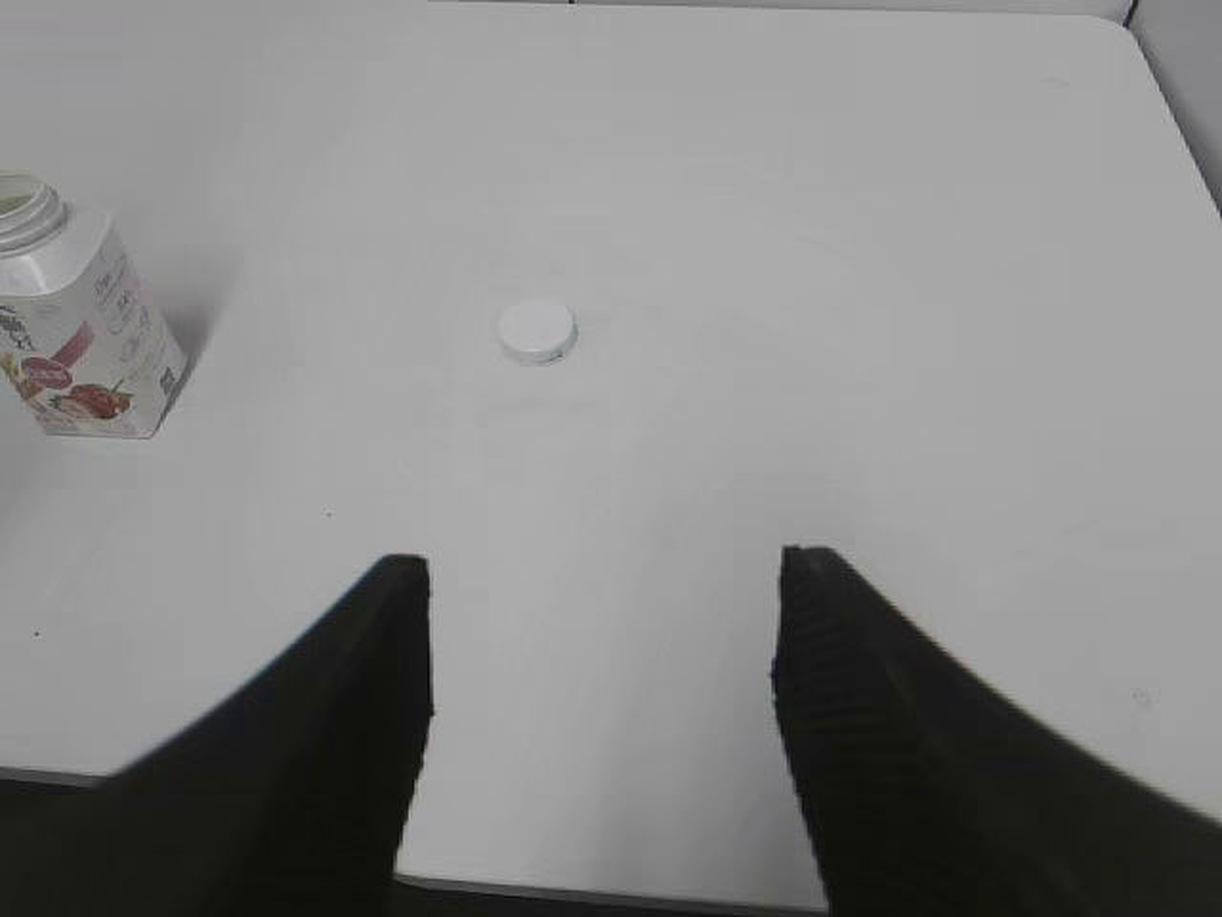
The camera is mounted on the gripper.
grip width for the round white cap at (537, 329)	4.0 cm
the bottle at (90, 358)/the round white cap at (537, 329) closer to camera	the bottle
